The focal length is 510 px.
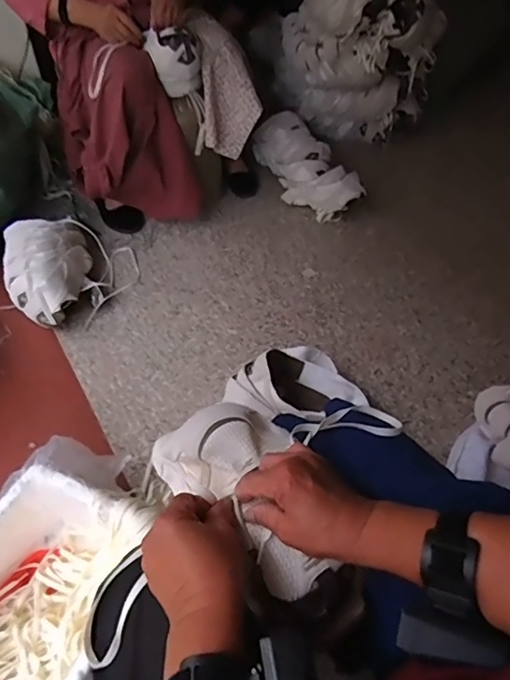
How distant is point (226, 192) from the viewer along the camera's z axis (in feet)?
5.110

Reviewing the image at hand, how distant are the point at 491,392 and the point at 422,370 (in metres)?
0.171

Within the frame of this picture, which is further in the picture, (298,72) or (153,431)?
(298,72)

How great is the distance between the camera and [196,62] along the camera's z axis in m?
1.207

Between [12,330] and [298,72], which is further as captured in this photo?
[298,72]

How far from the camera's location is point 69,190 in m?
1.520

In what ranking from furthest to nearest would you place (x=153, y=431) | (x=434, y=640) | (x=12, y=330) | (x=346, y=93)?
(x=346, y=93), (x=12, y=330), (x=153, y=431), (x=434, y=640)

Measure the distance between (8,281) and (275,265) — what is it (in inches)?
25.13

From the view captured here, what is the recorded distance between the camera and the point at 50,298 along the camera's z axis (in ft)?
3.623

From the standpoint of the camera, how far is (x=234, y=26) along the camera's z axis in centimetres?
198.8

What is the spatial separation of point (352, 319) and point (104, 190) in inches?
28.04

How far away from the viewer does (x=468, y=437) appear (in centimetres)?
97.5

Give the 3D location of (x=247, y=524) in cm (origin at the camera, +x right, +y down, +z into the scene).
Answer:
(-0.7, 16.0, 43.9)

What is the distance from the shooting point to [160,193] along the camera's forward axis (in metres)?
1.372

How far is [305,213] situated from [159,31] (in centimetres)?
58.1

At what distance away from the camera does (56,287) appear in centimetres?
111.6

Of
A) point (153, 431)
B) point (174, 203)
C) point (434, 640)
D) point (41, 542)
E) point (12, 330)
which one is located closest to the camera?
point (434, 640)

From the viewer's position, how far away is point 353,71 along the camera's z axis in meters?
1.488

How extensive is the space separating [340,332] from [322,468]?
77.8cm

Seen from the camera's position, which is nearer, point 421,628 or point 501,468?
point 421,628

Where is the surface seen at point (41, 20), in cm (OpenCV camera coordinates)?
(-51.5, -76.9, 122.0)

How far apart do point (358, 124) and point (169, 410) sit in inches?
46.49

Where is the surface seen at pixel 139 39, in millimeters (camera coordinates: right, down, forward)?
(-278, -721, 1216)
